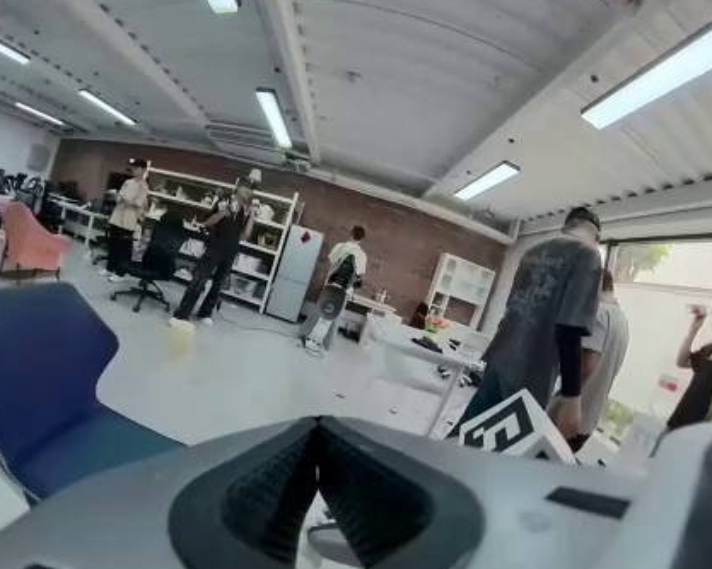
Operator: Which is further into the scene, pixel column 178, row 346 or pixel column 301, row 294? Reply in plain English.
Robot: Probably pixel column 301, row 294.
Operator: Let me know whether pixel column 255, row 246 is farther from the camera than 9 metres. (yes/no)
Robot: No
Operator: How far off is pixel column 391, row 293 from pixel column 255, row 246? Reply in plain English.
Robot: ~2.41 metres
Operator: Depth reading at pixel column 427, row 82? Reply in plain English.
Robot: About 2.01 metres.
Operator: depth from camera for pixel column 139, row 308
Reply in plain English.
Robot: I'd say 2.13 metres.
Operator: In this picture, how far from the camera is pixel column 490, row 318? Reply in plain English.
Robot: I'd say 4.47 metres.
Operator: Can you tell if pixel column 391, row 293 is more than 10 metres away from the camera? (yes/no)
Robot: No
